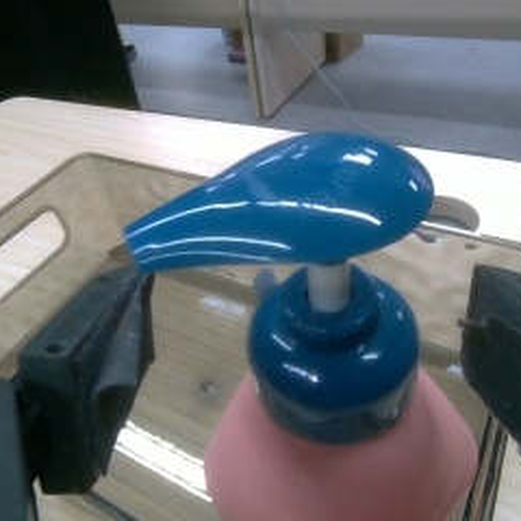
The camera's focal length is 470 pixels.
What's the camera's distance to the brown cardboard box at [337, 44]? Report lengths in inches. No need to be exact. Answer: Approx. 86 inches
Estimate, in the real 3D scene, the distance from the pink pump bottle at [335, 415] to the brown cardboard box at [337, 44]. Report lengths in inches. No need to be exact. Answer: Approx. 93 inches
